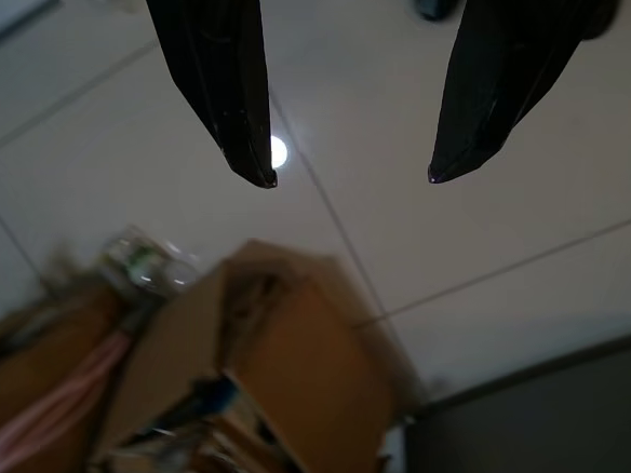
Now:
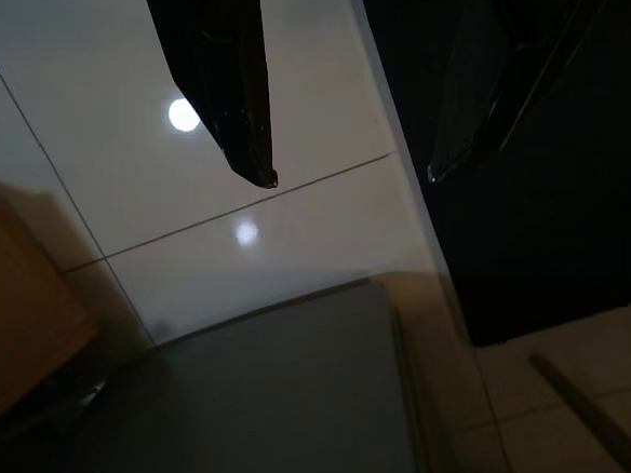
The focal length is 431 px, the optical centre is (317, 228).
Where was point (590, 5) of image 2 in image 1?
on the gripper
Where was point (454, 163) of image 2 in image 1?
on the gripper
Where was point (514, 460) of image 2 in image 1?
out of view
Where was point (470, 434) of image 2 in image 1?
out of view
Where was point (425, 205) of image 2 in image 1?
out of view
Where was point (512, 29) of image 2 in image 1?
on the gripper
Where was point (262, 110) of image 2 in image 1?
on the gripper
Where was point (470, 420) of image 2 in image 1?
out of view
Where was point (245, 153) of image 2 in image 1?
on the gripper
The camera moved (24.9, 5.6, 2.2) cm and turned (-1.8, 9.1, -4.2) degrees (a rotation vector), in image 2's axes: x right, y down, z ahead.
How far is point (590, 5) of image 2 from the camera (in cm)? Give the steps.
In image 1: it moves with the camera, so can't triangulate
Estimated depth ≈ 6.1 cm
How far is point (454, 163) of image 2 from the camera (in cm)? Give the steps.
In image 1: it moves with the camera, so can't triangulate
Estimated depth ≈ 9.6 cm
